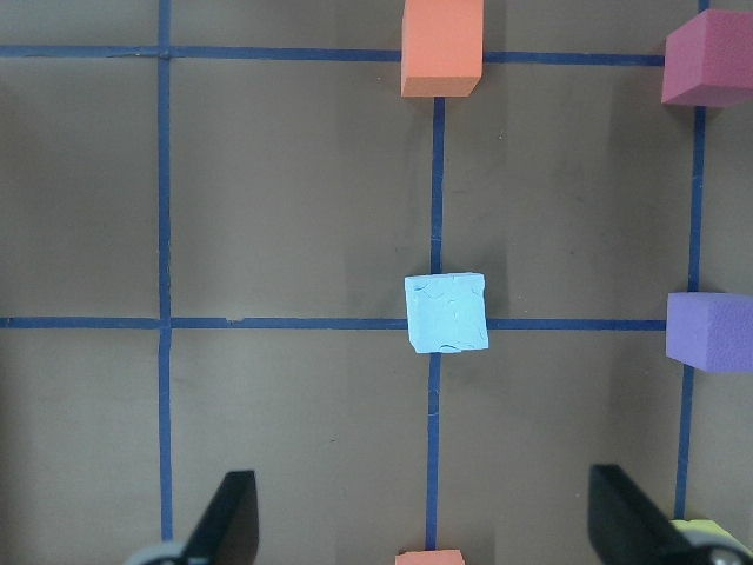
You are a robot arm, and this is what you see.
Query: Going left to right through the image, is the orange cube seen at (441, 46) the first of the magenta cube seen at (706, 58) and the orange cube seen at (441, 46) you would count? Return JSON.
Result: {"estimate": "yes"}
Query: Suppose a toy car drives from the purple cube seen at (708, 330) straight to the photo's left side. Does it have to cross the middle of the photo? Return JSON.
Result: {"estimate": "yes"}
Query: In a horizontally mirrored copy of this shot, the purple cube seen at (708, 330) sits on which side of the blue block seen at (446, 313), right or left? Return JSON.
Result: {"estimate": "left"}
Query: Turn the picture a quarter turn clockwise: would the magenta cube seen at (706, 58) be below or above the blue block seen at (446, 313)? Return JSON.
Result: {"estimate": "below"}
